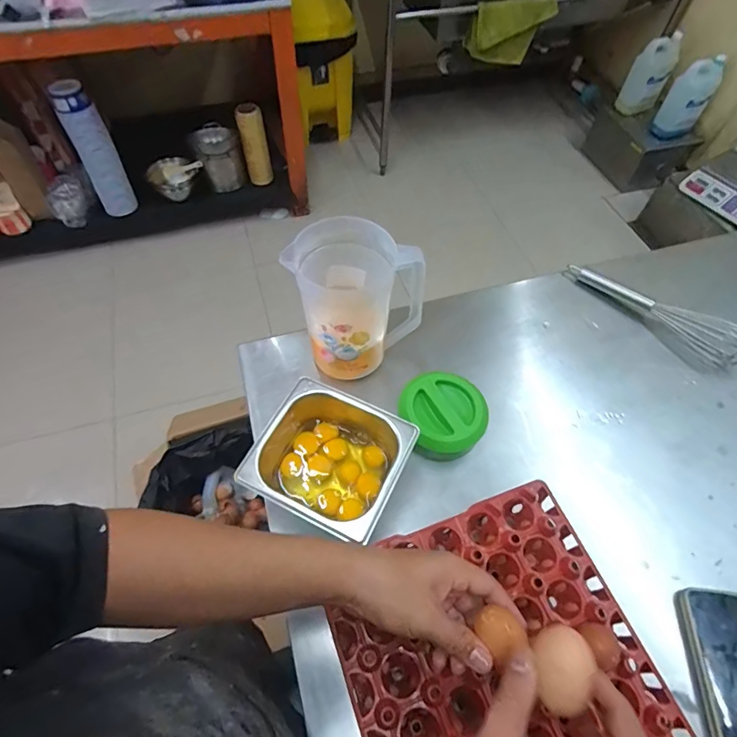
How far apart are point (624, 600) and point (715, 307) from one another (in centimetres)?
59.0

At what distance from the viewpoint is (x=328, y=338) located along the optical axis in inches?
24.39

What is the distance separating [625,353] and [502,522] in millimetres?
414

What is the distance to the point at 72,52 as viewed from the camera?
4.543 feet

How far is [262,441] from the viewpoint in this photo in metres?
0.564

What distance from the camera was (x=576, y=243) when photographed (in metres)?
2.331

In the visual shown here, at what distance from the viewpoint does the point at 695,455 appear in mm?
657

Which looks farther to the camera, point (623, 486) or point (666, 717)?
point (623, 486)

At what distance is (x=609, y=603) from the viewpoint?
0.472 m

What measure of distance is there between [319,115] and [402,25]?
23.67 inches

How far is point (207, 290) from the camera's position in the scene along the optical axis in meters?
2.192

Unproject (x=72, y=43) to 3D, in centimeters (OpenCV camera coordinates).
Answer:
(-87.4, -96.1, 133.3)

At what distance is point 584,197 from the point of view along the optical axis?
2.293m

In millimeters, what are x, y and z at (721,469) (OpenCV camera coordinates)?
(507, 144, 647)

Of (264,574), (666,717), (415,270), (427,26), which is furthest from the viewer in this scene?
(427,26)

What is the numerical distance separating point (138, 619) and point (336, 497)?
274mm

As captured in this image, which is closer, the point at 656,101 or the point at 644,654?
the point at 644,654

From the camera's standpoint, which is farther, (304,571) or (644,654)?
(644,654)

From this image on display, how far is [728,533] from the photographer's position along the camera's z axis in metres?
0.596

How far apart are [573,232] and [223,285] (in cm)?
180.1

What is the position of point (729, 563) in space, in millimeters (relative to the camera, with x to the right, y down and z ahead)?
(461, 249, 575)

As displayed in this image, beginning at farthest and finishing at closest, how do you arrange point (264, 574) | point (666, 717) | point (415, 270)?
point (415, 270)
point (666, 717)
point (264, 574)

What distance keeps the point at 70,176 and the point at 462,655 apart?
7.183 ft
